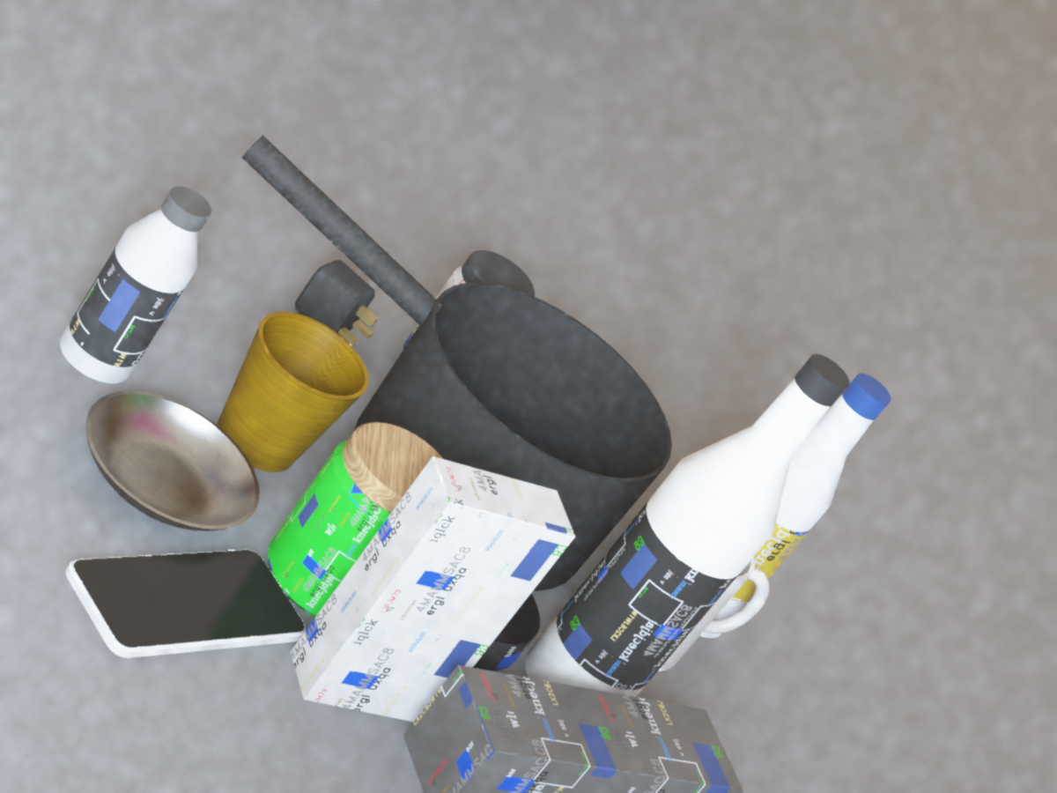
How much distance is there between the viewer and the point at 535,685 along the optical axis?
5.028 ft

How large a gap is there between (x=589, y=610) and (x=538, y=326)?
0.931 feet

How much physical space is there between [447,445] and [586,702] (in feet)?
0.730

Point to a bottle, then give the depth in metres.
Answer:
(136, 289), 1.600 metres

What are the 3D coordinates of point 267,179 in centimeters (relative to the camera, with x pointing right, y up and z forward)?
(-18.0, 15.0, 170.3)

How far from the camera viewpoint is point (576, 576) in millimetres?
1786

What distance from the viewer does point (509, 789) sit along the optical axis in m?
1.491

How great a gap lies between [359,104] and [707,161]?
0.478 m

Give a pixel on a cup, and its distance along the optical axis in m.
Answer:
(282, 403), 1.625 m

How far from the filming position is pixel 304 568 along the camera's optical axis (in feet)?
5.114

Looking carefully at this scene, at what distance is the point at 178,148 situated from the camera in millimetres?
1930

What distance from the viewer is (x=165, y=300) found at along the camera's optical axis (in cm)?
161.0

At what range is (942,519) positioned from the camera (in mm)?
2191

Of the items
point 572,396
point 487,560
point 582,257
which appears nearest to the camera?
point 487,560

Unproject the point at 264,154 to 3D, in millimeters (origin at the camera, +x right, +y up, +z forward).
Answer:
(-182, 166, 1695)

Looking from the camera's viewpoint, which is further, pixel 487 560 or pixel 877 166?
pixel 877 166

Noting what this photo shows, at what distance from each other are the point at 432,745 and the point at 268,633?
124 mm

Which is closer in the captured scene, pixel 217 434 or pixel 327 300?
pixel 217 434

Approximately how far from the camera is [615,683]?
1630mm
